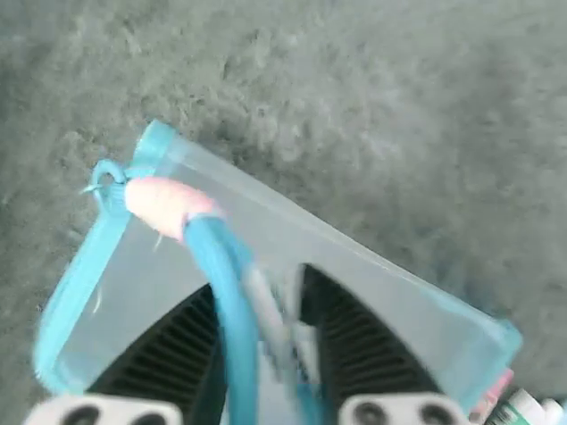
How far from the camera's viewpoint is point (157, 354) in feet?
0.299

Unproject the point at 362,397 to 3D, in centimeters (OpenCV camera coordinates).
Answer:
(1.5, 3.5, 7.7)

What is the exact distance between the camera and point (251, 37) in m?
0.205

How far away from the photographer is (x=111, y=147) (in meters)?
0.203

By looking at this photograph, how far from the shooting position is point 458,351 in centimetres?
23.2

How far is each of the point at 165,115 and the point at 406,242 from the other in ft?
0.475

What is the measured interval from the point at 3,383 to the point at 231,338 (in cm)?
18.4

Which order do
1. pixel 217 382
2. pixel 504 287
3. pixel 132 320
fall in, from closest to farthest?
pixel 217 382 → pixel 132 320 → pixel 504 287

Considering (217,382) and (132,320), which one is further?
(132,320)

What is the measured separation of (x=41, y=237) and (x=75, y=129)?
57mm

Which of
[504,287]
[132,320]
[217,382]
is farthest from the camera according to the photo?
[504,287]

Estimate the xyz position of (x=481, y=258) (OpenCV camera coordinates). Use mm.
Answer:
(113, 26, 229)

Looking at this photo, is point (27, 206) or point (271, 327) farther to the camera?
point (27, 206)

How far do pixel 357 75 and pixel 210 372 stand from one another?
0.563 feet

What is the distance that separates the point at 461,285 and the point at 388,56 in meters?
0.133

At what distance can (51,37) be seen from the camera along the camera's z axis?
7.71 inches

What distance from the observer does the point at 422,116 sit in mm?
218

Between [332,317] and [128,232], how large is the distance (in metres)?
0.125

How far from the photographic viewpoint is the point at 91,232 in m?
0.205

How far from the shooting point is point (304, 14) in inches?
8.14

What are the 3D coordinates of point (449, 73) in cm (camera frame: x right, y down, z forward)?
(9.0, -7.6, 21.8)

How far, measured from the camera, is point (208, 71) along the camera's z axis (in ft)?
0.670

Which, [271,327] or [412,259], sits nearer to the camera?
[271,327]
